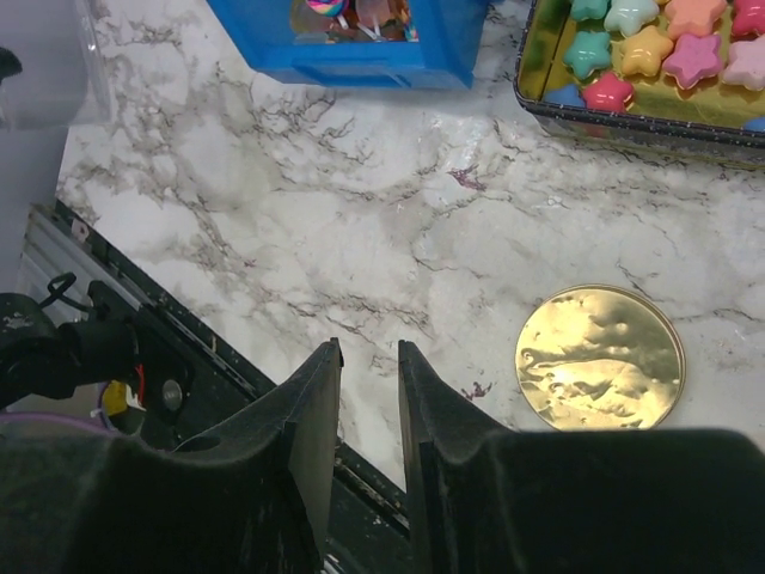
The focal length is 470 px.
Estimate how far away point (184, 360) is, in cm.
44.8
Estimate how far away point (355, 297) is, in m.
0.34
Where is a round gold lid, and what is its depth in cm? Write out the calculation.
Position in the image: (599, 353)
Opposite edges: (515, 359), (682, 355)
Span in the image = √((682 - 515)² + (359 - 355)²) = 167 px
Physical span ≈ 8.2 cm
Distance from the camera = focal length × physical span / span in the image = 470 × 8.2 / 167 = 23.1 cm
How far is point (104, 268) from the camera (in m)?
0.53
